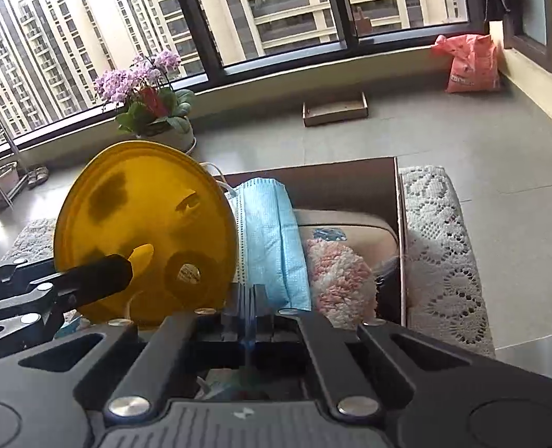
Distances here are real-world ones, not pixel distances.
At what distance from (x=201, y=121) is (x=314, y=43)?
689mm

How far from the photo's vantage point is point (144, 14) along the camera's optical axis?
1646 mm

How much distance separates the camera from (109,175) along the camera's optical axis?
183 mm

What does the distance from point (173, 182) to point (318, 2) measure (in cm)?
172.6

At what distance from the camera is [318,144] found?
151.6 centimetres

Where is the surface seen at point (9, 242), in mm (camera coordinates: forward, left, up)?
(1660, 1365, -115)

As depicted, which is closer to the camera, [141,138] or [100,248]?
[100,248]

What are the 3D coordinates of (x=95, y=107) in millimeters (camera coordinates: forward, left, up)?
(2010, 1044, 670)

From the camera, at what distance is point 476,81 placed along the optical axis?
1470mm

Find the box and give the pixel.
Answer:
(395, 182)

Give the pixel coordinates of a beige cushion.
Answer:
[343,221]

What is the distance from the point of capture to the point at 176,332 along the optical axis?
0.085 m

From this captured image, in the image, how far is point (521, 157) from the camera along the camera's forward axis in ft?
3.668

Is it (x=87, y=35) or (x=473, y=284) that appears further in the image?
(x=87, y=35)

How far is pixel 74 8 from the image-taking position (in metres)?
1.612

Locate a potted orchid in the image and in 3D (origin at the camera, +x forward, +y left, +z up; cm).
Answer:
(150, 99), at (155.1, 53.7, 53.5)

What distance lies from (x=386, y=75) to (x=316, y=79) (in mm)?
329

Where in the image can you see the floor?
(378, 140)

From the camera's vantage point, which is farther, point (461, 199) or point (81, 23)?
point (81, 23)

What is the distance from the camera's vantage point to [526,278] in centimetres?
80.9

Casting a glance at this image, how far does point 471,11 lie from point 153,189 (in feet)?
6.197
